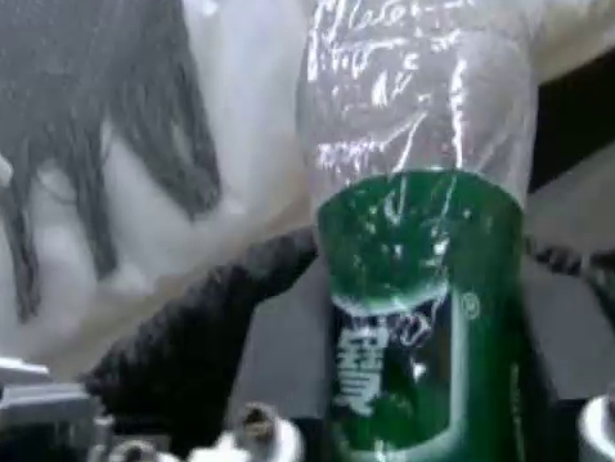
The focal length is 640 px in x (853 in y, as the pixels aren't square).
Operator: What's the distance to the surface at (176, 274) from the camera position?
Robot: 0.542m.
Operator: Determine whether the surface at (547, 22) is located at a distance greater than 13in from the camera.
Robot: Yes.
